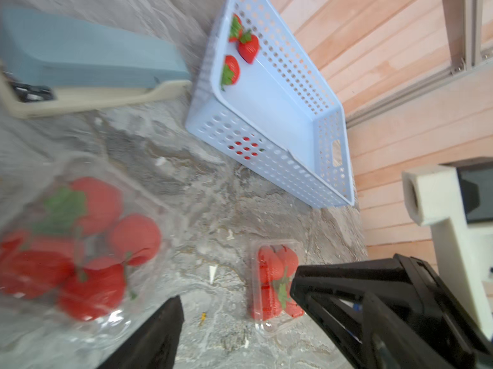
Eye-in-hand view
I need to move sideways to line up with the stapler, and the move is 13 centimeters left.
Seen from the camera, the packed container near (277, 256) lies at a depth of 29 centimeters.
The forward distance from the fingertips along the tool axis to the stapler is 10 centimeters.
